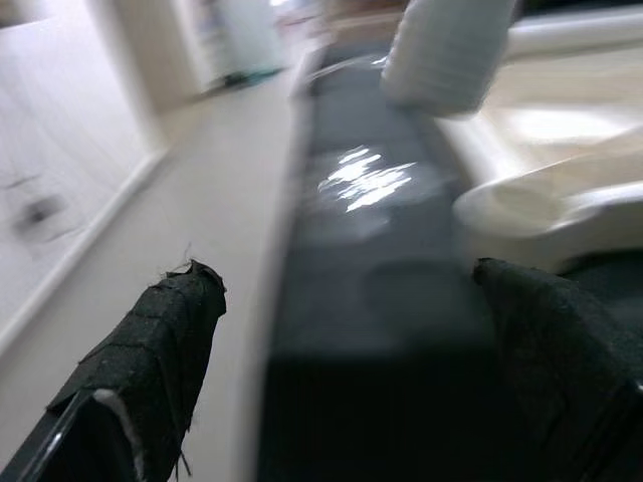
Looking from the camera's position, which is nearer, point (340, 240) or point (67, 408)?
point (67, 408)

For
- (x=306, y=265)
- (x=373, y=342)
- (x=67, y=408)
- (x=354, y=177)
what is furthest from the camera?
(x=354, y=177)

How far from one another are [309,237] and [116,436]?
22.0 centimetres

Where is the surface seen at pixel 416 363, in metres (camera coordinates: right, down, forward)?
(0.041, 0.055, 0.182)

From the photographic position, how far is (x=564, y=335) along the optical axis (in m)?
0.070

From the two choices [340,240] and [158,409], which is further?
[340,240]

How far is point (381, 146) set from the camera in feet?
1.284

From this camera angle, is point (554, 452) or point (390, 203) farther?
point (390, 203)

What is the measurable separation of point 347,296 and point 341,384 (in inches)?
1.99

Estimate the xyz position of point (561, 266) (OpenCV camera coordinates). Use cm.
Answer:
(12.0, 1.3, 20.4)

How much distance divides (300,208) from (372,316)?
13.2 cm

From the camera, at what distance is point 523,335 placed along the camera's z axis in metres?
0.079

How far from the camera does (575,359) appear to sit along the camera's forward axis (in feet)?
0.223

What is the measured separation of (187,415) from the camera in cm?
8.0

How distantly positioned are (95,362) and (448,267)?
0.641 ft

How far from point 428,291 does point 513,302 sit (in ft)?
0.440

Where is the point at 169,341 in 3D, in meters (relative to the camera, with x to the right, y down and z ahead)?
(-0.027, 0.018, 0.071)

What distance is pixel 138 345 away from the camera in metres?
0.065

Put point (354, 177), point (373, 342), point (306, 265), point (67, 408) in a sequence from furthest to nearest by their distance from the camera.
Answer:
1. point (354, 177)
2. point (306, 265)
3. point (373, 342)
4. point (67, 408)

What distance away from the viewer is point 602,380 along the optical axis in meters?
0.063

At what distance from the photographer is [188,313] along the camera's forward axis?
78 millimetres

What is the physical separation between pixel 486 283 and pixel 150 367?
0.247ft

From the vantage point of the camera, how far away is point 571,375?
69mm
